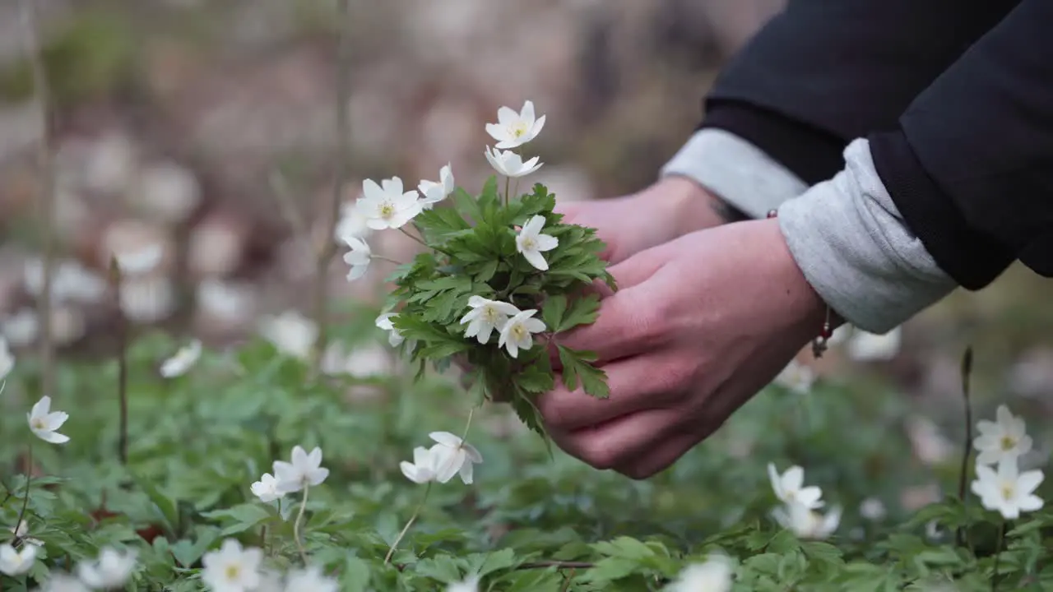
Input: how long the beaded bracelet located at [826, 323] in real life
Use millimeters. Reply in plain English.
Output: At full length, the beaded bracelet located at [826, 323] measures close to 67 mm.
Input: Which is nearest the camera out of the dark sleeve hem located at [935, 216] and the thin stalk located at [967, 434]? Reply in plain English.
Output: Between the dark sleeve hem located at [935, 216] and the thin stalk located at [967, 434], the one closer to the camera is the dark sleeve hem.
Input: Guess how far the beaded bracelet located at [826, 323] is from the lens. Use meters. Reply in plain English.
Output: The camera is separated from the beaded bracelet located at [826, 323] by 0.678 m.
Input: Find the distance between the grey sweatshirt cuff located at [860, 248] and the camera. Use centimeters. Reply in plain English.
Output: The depth of the grey sweatshirt cuff located at [860, 248] is 64.8 cm.
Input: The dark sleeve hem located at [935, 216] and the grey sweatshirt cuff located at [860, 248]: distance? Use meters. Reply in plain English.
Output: The dark sleeve hem located at [935, 216] and the grey sweatshirt cuff located at [860, 248] are 0.033 m apart.
